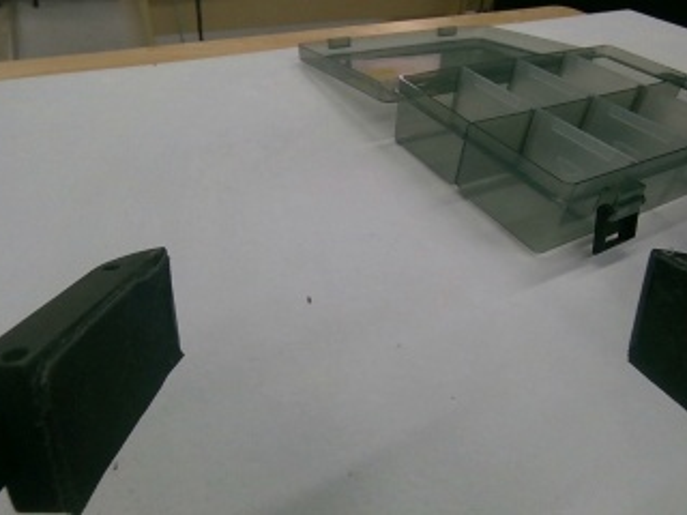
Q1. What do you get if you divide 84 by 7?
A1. 12

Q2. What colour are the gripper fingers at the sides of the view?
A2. They are black.

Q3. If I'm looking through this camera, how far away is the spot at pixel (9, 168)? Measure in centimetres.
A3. Seen from the camera, the spot at pixel (9, 168) lies at a depth of 25.3 cm.

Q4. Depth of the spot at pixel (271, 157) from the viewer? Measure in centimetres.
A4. Measured from the camera, the spot at pixel (271, 157) is 27.6 cm away.

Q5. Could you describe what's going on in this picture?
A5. An open, see-through plastic case with dividers sits on a white surface toward the upper right. Two dark gripper fingers reach in from the left and right edges. A strip of light wood runs along the far edge of the surface.

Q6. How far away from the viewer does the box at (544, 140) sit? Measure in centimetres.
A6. From the viewpoint of this photo, the box at (544, 140) is 25.1 cm away.

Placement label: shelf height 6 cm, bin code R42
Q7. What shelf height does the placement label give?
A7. 6 cm

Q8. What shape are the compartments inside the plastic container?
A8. They are roughly rectangular.

